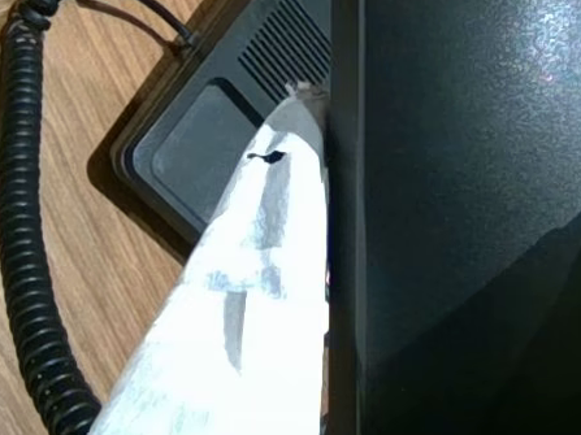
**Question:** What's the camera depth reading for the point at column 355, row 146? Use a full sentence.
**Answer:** The distance between the camera and the point at column 355, row 146 comes out to 10.0 cm.

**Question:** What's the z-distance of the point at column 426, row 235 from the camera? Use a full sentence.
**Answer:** The z-distance from the camera to the point at column 426, row 235 is 10.0 cm.

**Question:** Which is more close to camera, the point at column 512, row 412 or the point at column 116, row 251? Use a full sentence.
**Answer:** Weighing the point at column 512, row 412 against the point at column 116, row 251 for camera distance, the nearer is the point at column 512, row 412.

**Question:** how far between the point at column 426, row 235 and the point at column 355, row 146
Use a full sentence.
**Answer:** A straight line from the point at column 426, row 235 to the point at column 355, row 146 would be 1.3 cm long.

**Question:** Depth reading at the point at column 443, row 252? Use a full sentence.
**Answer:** The point at column 443, row 252 has a depth from the camera of 10.0 cm.

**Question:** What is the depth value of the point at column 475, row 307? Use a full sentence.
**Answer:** The point at column 475, row 307 has a depth from the camera of 10.0 cm.

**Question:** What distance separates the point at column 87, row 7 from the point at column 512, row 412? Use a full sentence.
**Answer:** A string stretched from the point at column 87, row 7 to the point at column 512, row 412 would measure 33.6 cm.

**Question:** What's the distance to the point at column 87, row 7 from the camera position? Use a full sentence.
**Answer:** Measured from the camera, the point at column 87, row 7 is 39.2 cm away.

